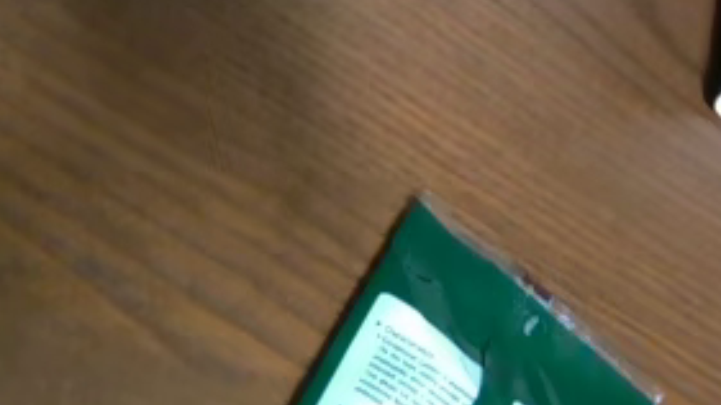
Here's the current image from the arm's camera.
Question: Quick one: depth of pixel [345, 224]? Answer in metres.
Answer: roughly 0.320 m

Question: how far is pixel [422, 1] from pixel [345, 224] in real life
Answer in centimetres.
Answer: roughly 10.2 cm

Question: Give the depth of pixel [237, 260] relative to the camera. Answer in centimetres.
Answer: roughly 29.5 cm

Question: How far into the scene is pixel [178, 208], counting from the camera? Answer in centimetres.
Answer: roughly 28.7 cm

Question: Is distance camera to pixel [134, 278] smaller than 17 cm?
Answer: nope

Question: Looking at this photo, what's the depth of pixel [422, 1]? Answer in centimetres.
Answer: roughly 36.0 cm

